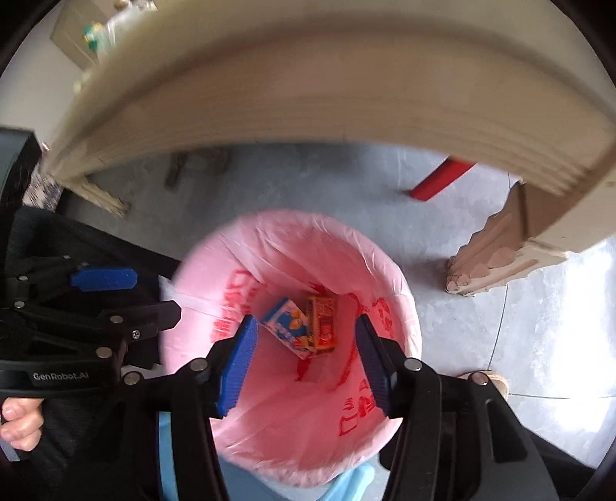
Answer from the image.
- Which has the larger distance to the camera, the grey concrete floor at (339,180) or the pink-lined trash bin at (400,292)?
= grey concrete floor
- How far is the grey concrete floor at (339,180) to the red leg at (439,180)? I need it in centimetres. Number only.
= 23.4
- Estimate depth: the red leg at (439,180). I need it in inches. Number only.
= 14.4
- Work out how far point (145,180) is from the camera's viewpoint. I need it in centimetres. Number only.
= 80.3
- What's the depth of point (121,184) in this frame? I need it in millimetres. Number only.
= 890
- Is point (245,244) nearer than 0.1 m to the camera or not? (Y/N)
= N
